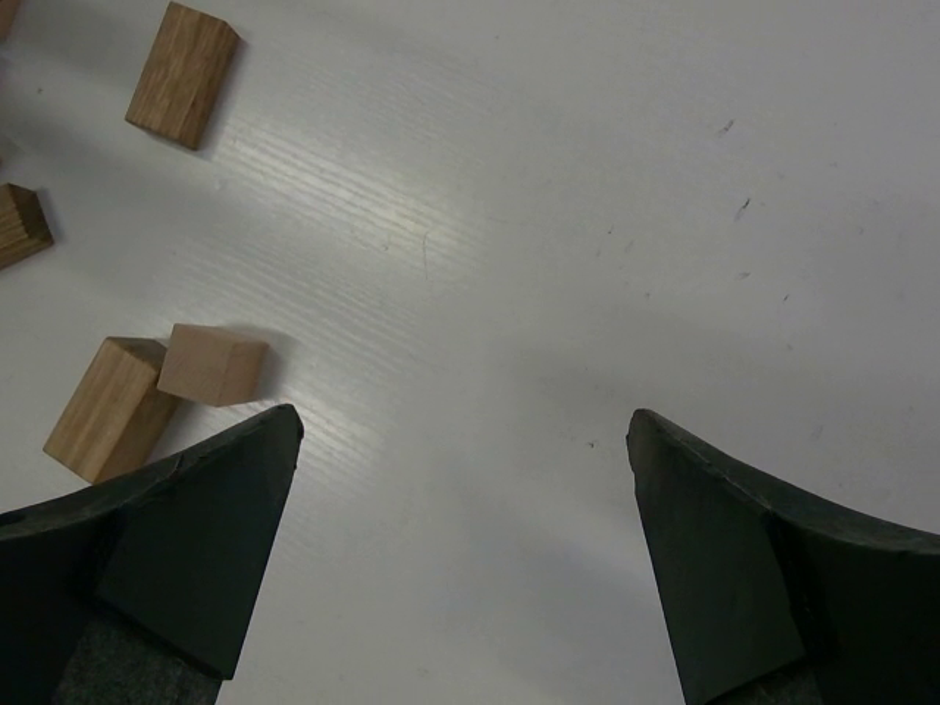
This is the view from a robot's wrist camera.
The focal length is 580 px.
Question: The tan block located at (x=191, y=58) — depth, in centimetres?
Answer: About 26.0 cm from the camera.

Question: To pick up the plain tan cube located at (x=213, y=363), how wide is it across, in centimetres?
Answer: My estimate is 3.8 cm.

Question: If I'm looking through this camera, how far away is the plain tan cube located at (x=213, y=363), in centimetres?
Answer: I'd say 24.4 cm.

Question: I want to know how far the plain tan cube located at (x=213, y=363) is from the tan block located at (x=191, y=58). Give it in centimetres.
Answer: About 14.1 cm, straight-line.

